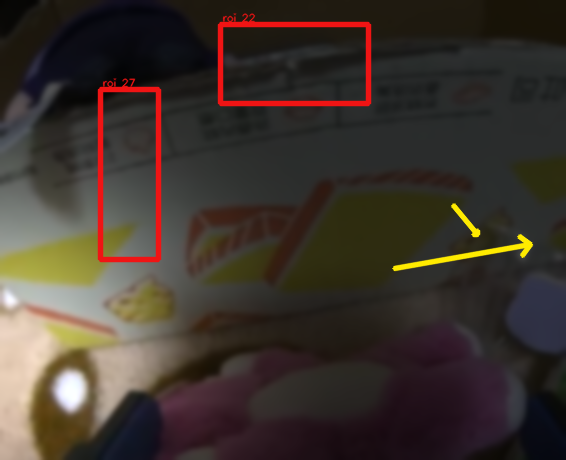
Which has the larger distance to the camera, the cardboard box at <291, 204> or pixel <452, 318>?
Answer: pixel <452, 318>
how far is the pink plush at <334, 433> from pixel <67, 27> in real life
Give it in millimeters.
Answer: 125
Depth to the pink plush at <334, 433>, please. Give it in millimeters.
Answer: 101
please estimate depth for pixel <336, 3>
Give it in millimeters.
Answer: 212
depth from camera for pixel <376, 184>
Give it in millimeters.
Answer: 123
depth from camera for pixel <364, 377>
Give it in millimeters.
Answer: 111
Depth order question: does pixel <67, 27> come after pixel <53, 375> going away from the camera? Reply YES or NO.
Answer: NO
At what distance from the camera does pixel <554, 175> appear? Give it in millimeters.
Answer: 127
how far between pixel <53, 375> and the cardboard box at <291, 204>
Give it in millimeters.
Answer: 135
